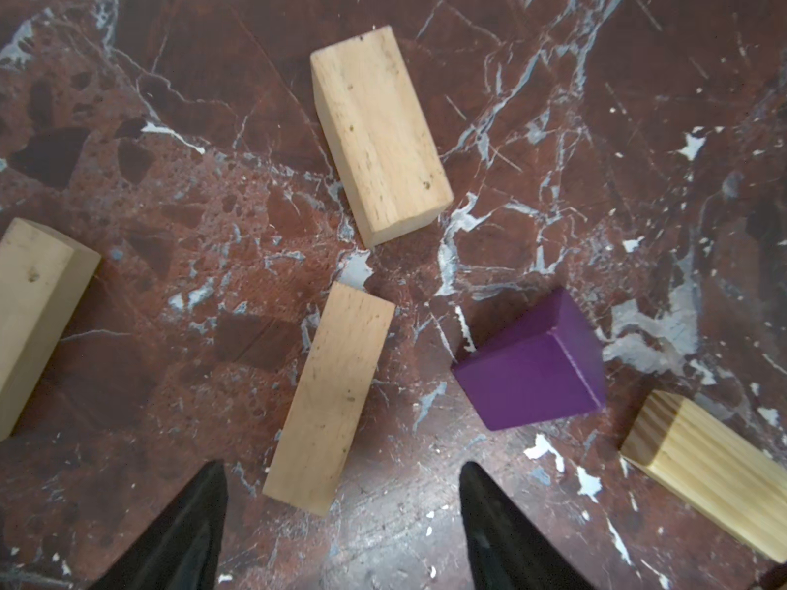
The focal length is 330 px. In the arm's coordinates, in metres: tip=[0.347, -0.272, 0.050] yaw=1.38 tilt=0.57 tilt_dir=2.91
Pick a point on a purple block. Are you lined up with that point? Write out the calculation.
Purple block: pixel (536, 365)
Where the gripper would land: (342, 453)
Gap right in the image ≈ 0.067 m
Gap up in the image ≈ 0.029 m
Image right, in the arm's axes = (cos(yaw), sin(yaw)) = (cos(1.38), sin(1.38)) = (0.190, 0.982)
Image up, in the arm's axes = (-sin(yaw), cos(yaw)) = (-0.982, 0.190)
Move = gap right · image right + gap up · image up = 0.067 · (0.190, 0.982) + 0.029 · (-0.982, 0.190) = (-0.016, 0.071) m
New position = tip + move = (0.347, -0.272) + (-0.016, 0.071) = (0.331, -0.201) m
Length of the move = √((-0.016)² + 0.071²) = 0.073 m
Lined up (within 0.02 m)? 0.073 ≥ 0.02, so no
